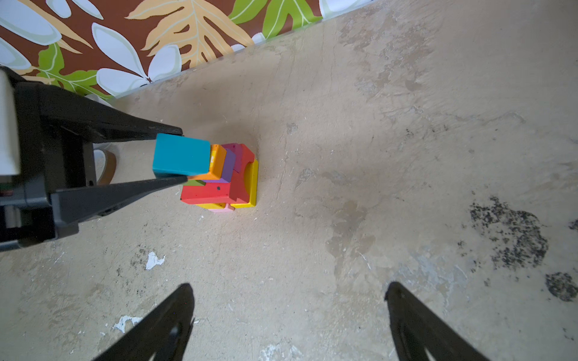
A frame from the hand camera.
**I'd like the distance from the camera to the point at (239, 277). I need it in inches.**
9.1 in.

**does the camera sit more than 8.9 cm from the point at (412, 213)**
Yes.

